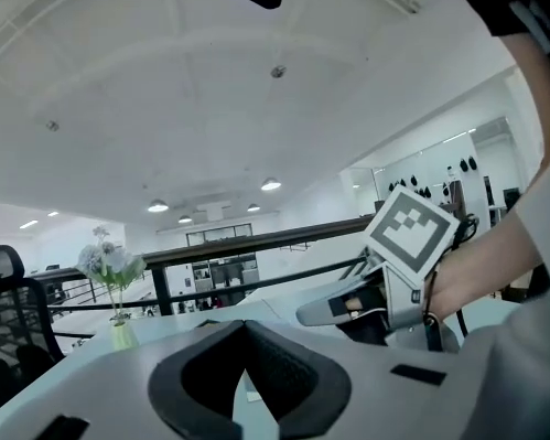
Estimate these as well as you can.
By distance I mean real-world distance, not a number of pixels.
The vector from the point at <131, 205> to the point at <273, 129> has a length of 3.69 metres.
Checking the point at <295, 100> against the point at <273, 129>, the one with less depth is the point at <295, 100>.
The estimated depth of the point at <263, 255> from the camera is 6.17 metres.
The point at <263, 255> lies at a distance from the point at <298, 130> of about 4.40 metres.
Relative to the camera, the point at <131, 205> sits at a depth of 3.16 metres.
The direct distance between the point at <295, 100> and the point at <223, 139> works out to 1.50 metres.
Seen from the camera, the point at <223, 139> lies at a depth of 3.02 metres.
